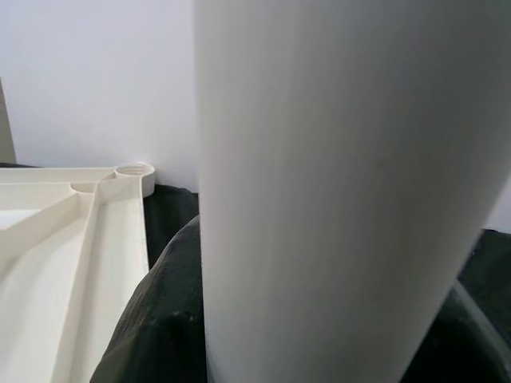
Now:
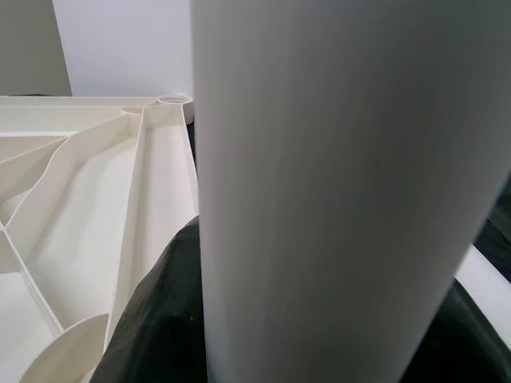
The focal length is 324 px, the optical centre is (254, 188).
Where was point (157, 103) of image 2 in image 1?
[113, 176]
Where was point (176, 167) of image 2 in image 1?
[129, 270]
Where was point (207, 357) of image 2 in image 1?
on the gripper
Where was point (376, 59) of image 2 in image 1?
out of view
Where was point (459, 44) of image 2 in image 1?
out of view
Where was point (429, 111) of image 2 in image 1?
out of view
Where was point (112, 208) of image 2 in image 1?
[40, 347]
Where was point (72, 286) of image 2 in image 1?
out of view
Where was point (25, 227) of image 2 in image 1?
out of view
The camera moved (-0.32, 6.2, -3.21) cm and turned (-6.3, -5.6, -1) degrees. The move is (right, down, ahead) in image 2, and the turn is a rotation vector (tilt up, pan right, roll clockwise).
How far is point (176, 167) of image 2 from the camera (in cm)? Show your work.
In image 1: (129, 270)
Lens distortion: small
With the camera's turn undone = (129, 270) rotated by (6.3, 5.6, 1) degrees = (165, 229)
Disparity in y = 229 - 167 = 62 px
Pixels from centre = 229 - 188 = 41 px
Depth = (focal length · move down - pixels from centre · move ahead) / disparity = (324 · 6.2 - 41 · (-3.21)) / 62 = (2008.8 - (-131.61)) / 62 = 2140.41 / 62 = 34.5 cm
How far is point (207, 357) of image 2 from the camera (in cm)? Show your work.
In image 1: it moves with the camera, so can't triangulate
Depth ≈ 6.2 cm
